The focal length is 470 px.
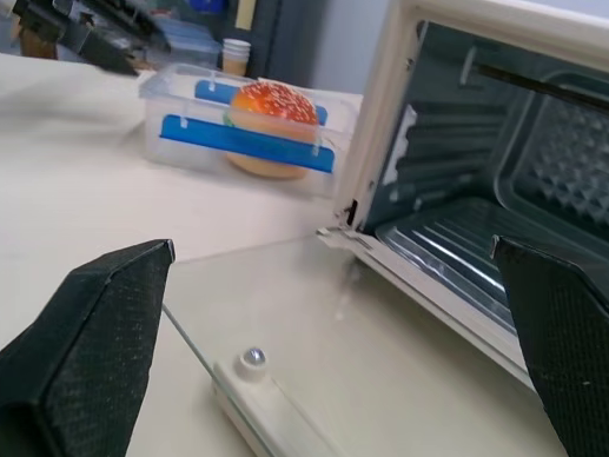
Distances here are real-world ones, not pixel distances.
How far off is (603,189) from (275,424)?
13.67 inches

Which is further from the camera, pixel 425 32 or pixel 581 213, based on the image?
pixel 581 213

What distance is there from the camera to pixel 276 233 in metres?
0.361

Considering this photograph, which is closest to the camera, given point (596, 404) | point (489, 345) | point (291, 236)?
point (596, 404)

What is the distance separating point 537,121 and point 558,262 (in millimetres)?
389

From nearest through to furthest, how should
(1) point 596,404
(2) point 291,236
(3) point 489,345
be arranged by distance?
(1) point 596,404, (3) point 489,345, (2) point 291,236

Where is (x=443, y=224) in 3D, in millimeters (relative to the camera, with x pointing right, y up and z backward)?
(107, 3, -353)

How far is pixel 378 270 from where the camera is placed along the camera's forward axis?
0.280 meters

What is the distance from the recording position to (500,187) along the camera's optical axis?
437 millimetres

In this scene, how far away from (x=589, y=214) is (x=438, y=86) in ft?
0.654

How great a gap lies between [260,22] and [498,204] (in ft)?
2.623

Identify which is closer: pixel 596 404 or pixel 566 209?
pixel 596 404

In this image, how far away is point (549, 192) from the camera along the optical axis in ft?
1.359

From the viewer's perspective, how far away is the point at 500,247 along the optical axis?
0.097 m

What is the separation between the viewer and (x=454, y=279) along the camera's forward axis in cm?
28.1

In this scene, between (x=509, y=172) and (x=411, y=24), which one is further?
(x=509, y=172)

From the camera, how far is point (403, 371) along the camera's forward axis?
0.858ft

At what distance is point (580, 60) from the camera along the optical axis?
0.198 meters

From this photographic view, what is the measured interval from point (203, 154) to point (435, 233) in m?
0.218

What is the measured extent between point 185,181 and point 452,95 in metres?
0.230

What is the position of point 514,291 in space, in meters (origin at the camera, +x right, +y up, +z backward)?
(0.042, -0.013, -0.092)

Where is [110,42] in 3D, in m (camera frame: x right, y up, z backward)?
(-0.162, 0.154, -0.386)

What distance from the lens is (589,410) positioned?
68 millimetres
